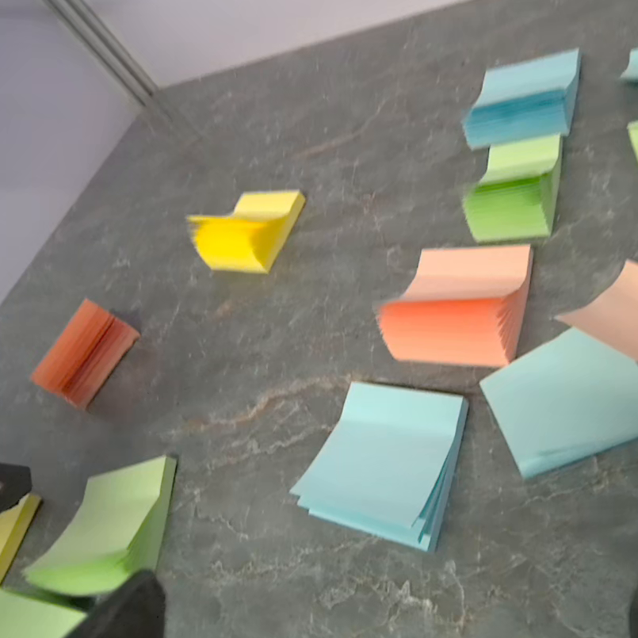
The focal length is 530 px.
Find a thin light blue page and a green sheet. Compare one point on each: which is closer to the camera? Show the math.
Thin light blue page: pixel (574, 399), depth ≈ 27.5 cm
Green sheet: pixel (109, 541), depth ≈ 34.5 cm
Compare the depths: 27.5 < 34.5
Answer: thin light blue page
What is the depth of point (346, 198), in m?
0.457
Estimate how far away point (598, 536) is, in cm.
24.0
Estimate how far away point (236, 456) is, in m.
0.361
